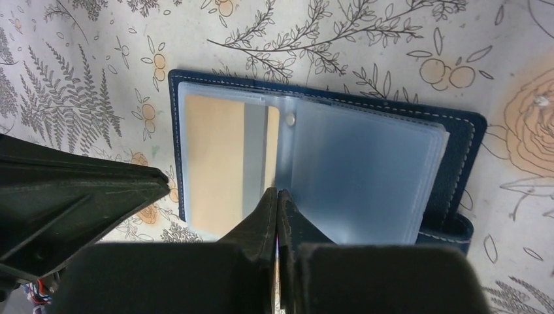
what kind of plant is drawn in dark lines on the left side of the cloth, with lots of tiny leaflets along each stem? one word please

fern

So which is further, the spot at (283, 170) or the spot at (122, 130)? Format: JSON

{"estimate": "spot at (122, 130)"}

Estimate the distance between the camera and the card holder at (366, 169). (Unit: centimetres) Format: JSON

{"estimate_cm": 11.8}

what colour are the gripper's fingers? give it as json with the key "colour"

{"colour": "black"}

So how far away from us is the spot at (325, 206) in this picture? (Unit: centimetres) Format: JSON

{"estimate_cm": 13.4}

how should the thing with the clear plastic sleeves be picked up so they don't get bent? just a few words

grip it gently by the stitched edge

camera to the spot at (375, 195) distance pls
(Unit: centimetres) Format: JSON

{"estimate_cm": 11.9}

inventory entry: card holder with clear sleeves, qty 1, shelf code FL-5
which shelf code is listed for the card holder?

shelf code FL-5

